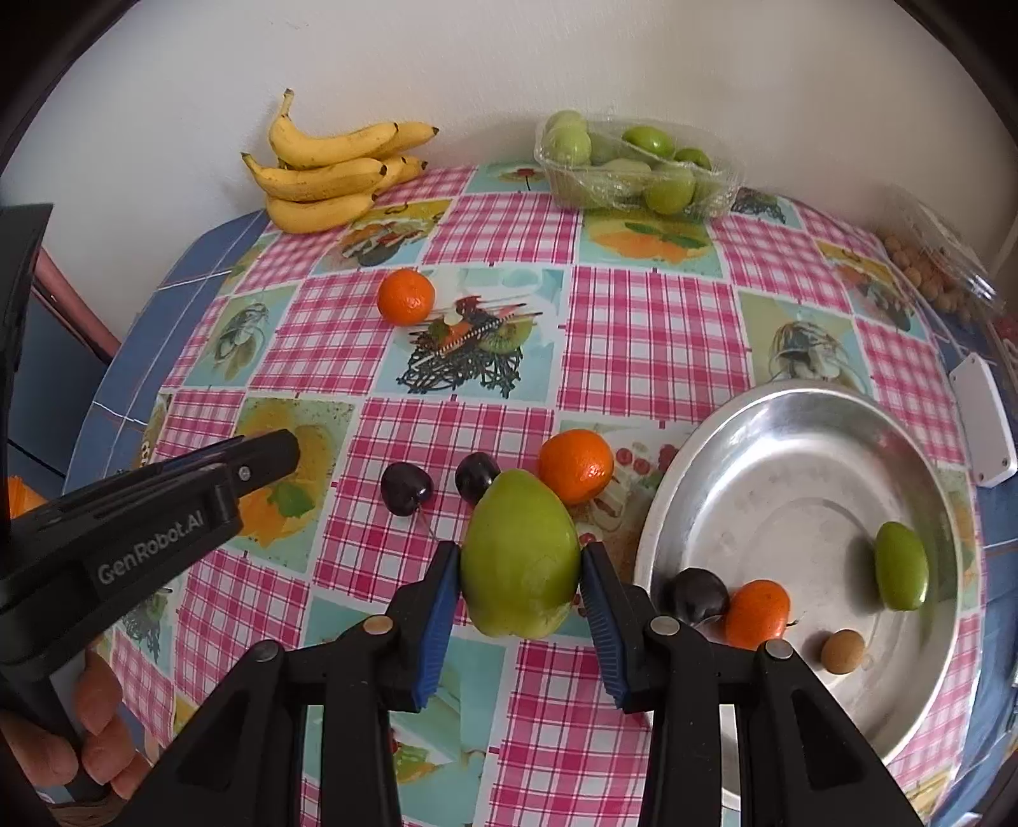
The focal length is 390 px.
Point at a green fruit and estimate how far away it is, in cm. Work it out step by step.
Pixel: (520, 555)
Edge pixels: (461, 554), (579, 554)
Span in pixels = 579 - 461 = 118 px
Real span ≈ 3.4 cm
Distance = focal length × real span / span in pixels = 390 × 3.4 / 118 = 11.2 cm
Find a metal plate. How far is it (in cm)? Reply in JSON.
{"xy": [796, 446], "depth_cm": 18.8}
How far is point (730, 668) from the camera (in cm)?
6.6
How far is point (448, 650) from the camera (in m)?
0.174
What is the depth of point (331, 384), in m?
0.252
